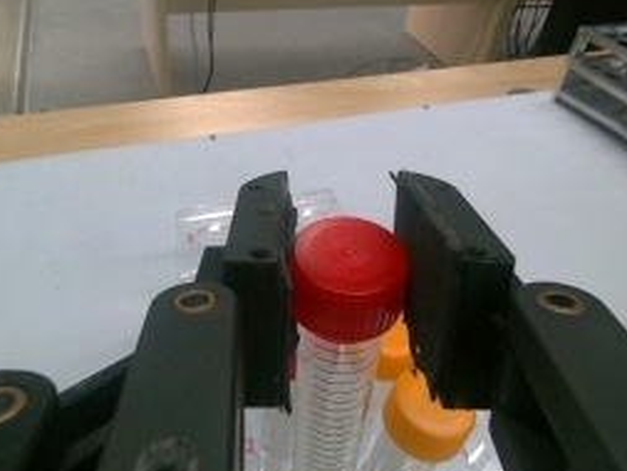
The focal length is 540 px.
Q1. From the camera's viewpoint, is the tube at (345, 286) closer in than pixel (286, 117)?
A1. Yes

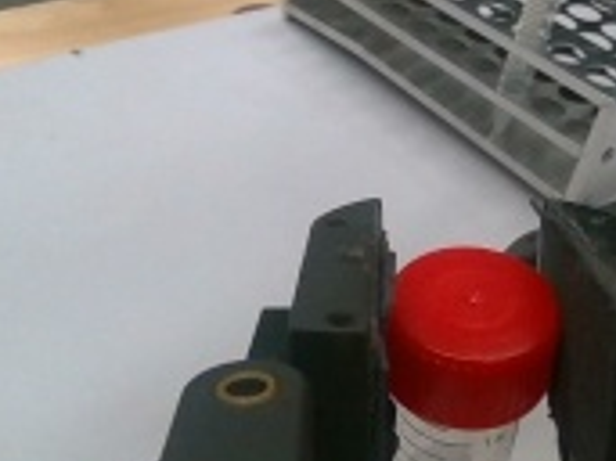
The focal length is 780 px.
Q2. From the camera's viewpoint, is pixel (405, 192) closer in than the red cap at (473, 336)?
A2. No

